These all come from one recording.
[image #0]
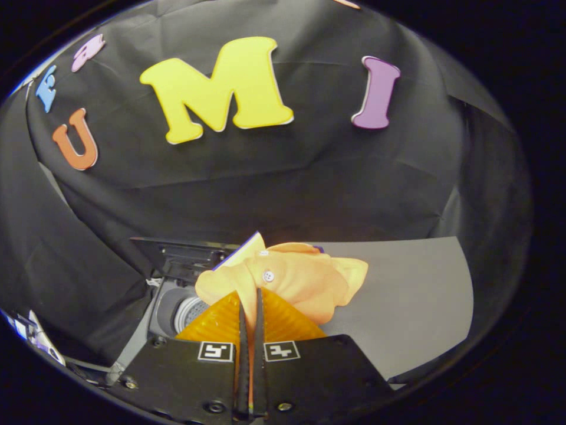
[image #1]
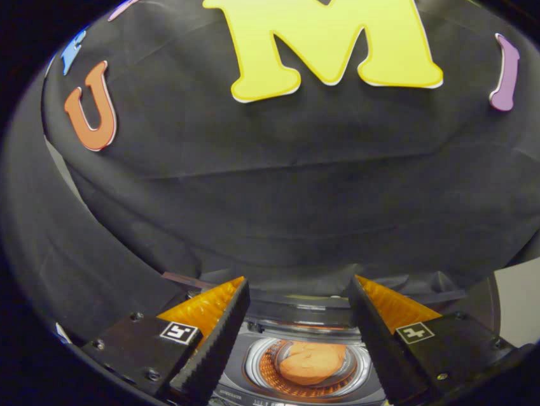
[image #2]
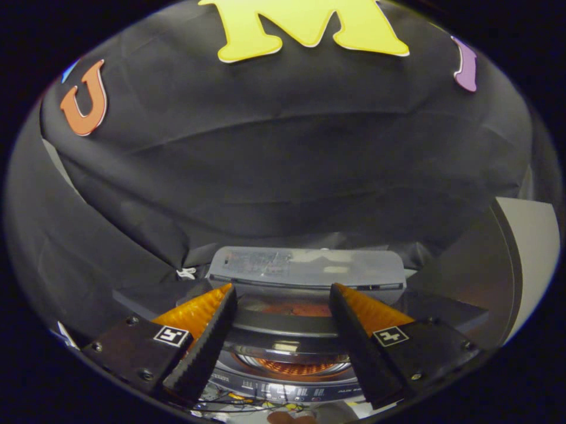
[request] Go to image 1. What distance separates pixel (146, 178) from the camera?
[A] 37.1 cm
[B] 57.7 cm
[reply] B
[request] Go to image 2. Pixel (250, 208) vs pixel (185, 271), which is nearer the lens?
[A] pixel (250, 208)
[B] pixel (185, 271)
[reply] A
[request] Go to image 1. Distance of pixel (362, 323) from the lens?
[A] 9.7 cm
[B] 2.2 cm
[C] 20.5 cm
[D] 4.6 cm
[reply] A
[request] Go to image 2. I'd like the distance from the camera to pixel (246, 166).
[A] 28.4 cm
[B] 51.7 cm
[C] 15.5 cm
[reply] B
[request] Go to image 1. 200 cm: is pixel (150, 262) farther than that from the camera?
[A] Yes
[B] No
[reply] B
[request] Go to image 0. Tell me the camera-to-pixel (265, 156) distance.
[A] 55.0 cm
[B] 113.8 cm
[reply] A
